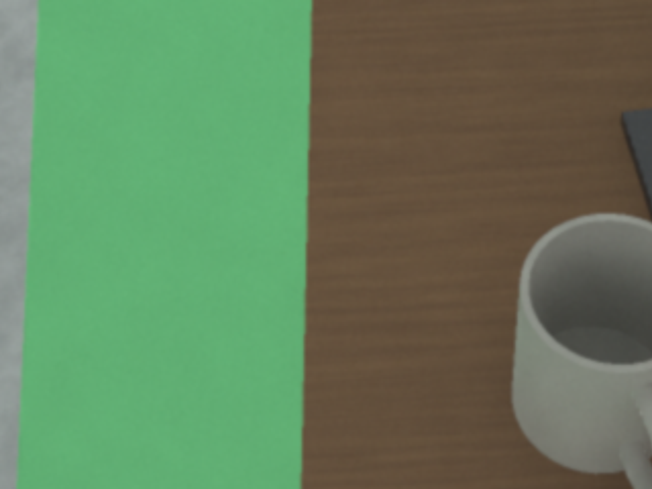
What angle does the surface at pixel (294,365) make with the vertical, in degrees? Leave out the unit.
88

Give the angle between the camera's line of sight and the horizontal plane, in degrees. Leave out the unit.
55

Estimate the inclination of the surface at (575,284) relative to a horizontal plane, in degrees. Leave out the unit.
90

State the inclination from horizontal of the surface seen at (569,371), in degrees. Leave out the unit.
89

